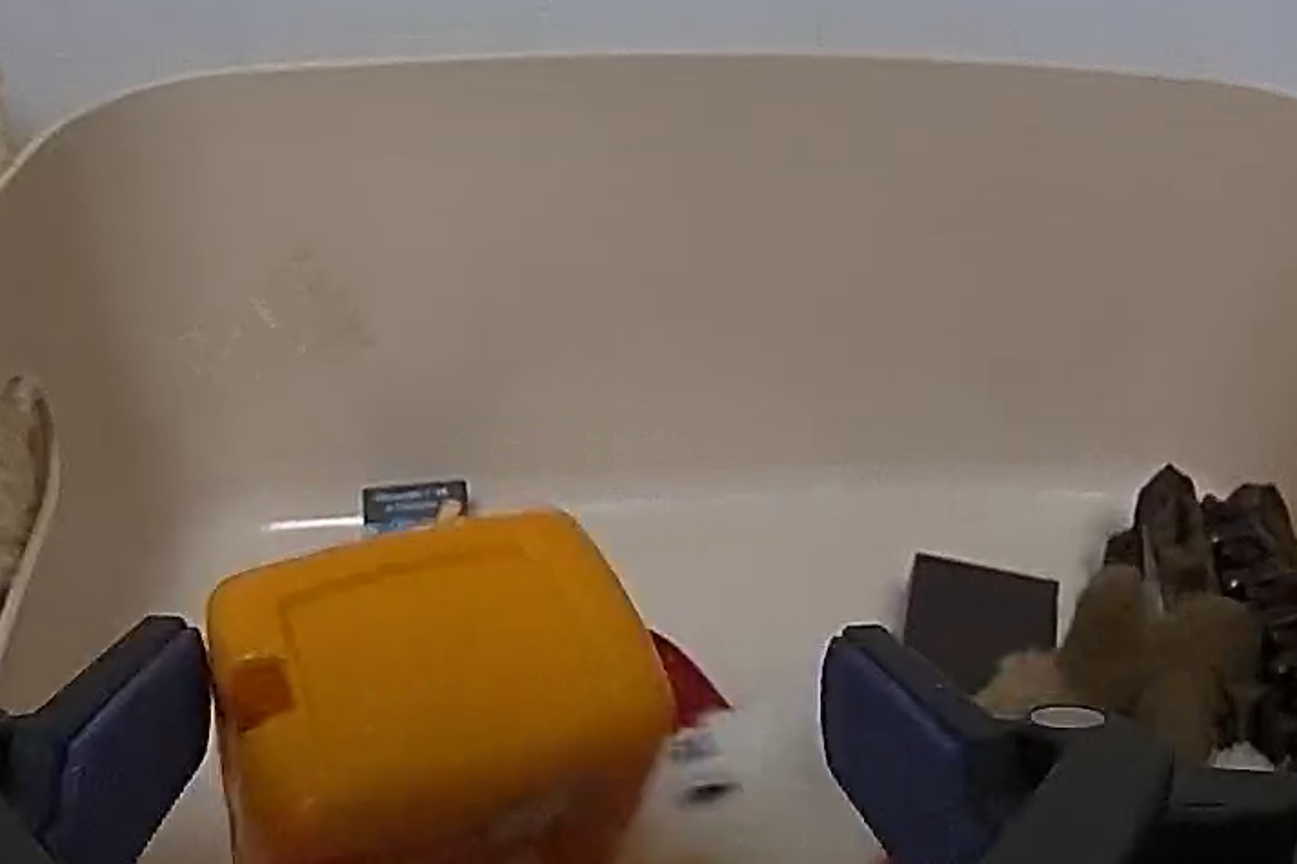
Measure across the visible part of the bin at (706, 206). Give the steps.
Real size ≈ 13.4 cm
Edges: (698, 659), (712, 57)
Size in the image = sqrt((712 - 698)^2 + (659 - 57)^2) = 602 px
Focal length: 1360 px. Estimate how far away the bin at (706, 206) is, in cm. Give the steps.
Distance = focal length * real size / size in the image = 1360 * 13.4 / 602 = 30.3 cm
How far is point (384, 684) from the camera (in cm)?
12.4
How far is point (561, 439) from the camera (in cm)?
32.7
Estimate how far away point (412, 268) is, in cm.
30.2
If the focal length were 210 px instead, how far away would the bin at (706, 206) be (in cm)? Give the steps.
Distance = focal length * real size / size in the image = 210 * 13.4 / 602 = 4.7 cm
